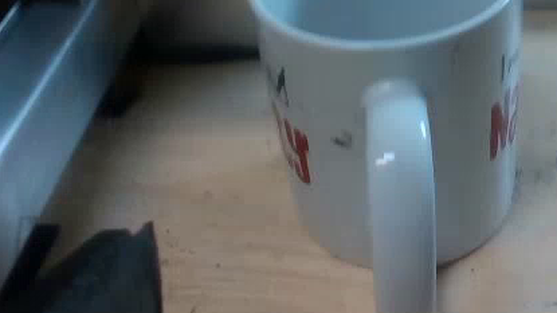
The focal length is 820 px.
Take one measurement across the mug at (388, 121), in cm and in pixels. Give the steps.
Real size ~ 7.6 cm
Edge pixels: (276, 117), (514, 126)
Apparent size = sqrt((514 - 276)**2 + (126 - 117)**2) = 238 px
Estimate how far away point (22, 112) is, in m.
0.272
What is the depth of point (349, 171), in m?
0.250
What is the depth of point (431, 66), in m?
0.222
